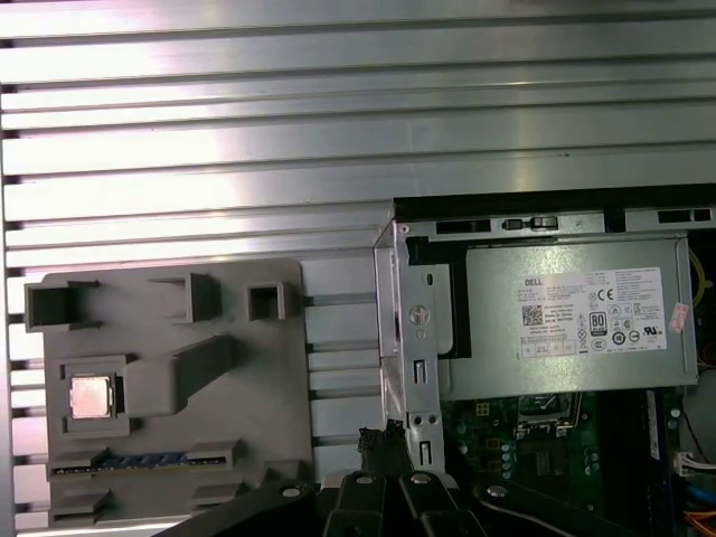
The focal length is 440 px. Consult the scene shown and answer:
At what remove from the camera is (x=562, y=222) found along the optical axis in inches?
8.54

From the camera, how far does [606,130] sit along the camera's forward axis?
0.39 meters

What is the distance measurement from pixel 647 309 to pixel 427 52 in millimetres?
286

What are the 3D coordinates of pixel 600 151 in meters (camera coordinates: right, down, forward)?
(0.217, -0.110, 0.393)

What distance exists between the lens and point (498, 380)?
0.22 metres

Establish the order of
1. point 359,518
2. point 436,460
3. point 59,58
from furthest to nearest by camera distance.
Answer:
1. point 59,58
2. point 436,460
3. point 359,518

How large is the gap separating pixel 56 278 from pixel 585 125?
1.577 ft

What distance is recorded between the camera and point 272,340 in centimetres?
37.5

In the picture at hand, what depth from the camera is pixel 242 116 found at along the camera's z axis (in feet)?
1.27

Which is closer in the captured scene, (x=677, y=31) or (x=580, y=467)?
(x=580, y=467)

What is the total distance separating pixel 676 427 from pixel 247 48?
1.599 feet

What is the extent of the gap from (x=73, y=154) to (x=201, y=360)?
23.2cm

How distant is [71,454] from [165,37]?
363mm

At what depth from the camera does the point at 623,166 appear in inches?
15.46

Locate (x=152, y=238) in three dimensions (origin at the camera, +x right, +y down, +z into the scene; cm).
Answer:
(-17.8, -3.0, 38.1)

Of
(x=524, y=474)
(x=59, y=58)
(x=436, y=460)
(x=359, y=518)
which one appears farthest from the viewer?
(x=59, y=58)

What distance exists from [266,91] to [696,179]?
0.39 m

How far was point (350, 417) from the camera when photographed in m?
0.38

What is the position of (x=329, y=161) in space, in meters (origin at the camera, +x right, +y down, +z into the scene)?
(-0.025, -0.098, 0.387)

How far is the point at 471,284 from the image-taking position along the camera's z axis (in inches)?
8.81

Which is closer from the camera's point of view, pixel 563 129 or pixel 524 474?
pixel 524 474

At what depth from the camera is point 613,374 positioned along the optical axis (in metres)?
0.23

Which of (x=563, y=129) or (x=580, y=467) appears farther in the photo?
(x=563, y=129)
